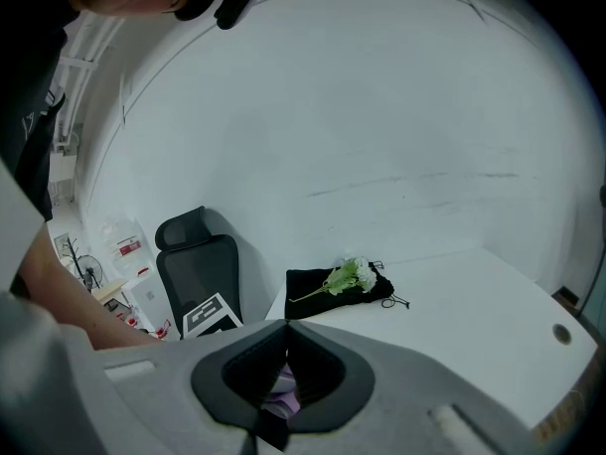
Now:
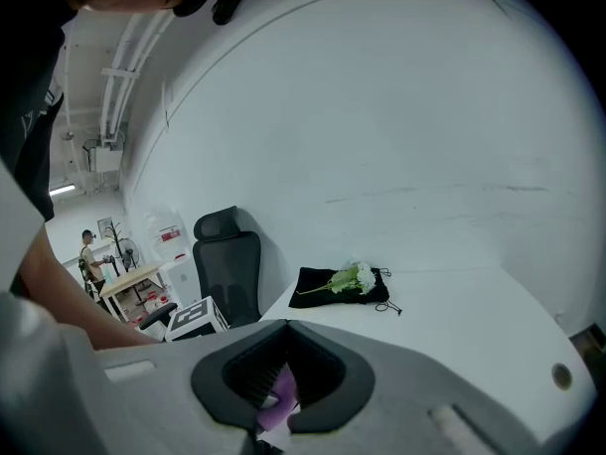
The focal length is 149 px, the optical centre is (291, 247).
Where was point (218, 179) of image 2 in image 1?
[180, 176]
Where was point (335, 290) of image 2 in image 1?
[334, 292]
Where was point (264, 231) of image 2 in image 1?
[239, 233]
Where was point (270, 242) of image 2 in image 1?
[248, 245]
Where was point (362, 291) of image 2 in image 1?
[364, 289]
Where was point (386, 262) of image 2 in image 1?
[378, 255]
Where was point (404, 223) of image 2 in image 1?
[394, 213]
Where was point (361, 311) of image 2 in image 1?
[366, 310]
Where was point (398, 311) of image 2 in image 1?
[406, 304]
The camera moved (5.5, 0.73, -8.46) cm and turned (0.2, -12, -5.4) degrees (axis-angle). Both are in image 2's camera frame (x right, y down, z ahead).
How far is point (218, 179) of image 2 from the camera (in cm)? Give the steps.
Same point in image 1: (180, 176)
Lens distortion: too large to triangulate
Estimated depth ≈ 80.6 cm
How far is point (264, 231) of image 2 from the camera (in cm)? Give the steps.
Same point in image 1: (239, 233)
Lens distortion: small
Without the rotation = (239, 233) rotated by (-0.2, 12, 5.4) degrees = (273, 231)
Disparity in x = 273 - 264 = 9 px, too small to triangulate
Estimated depth ≈ 76.5 cm
